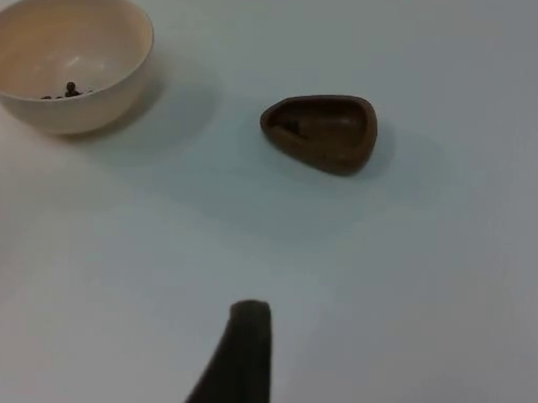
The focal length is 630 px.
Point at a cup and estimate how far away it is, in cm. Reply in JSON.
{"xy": [321, 129], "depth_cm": 52.4}
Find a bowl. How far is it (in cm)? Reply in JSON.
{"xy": [27, 43], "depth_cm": 56.4}
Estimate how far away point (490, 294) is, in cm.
43.0
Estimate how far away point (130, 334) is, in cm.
41.7
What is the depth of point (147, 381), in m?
0.396
